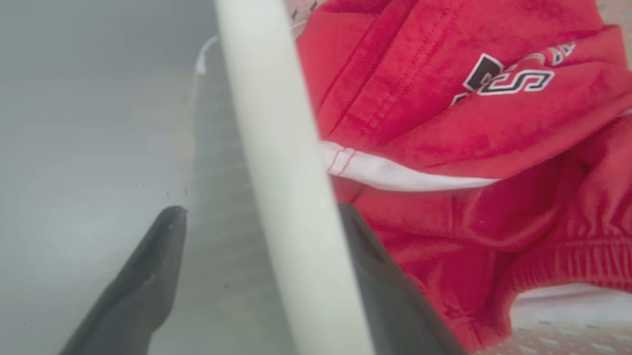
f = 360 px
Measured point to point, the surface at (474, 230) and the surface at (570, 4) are 11.0 cm apart.
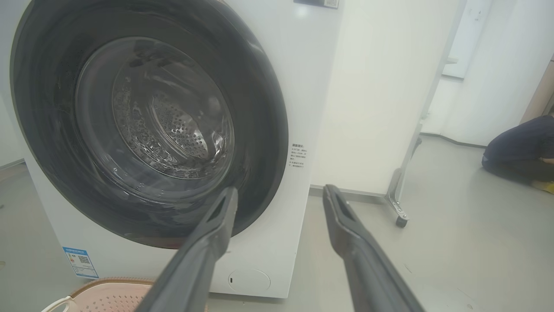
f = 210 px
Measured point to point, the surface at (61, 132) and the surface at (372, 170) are 105.2 cm apart.
